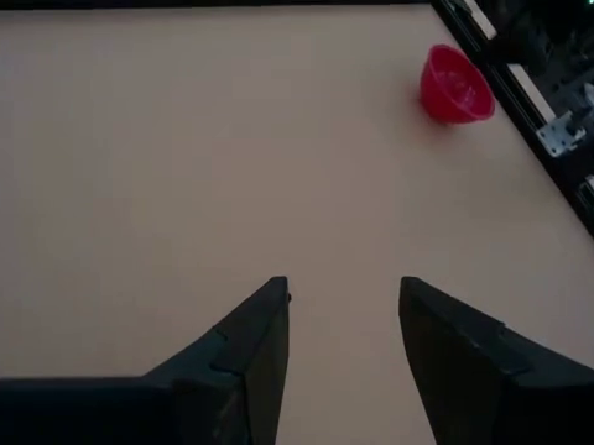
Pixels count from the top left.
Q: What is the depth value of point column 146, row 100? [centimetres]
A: 34.4 centimetres
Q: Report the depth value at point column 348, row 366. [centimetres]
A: 32.8 centimetres
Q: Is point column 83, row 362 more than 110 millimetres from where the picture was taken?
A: Yes
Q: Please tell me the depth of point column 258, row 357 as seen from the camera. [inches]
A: 2.6 inches
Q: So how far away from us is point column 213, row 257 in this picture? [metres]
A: 0.313 metres
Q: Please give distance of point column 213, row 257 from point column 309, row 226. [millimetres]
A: 98 millimetres
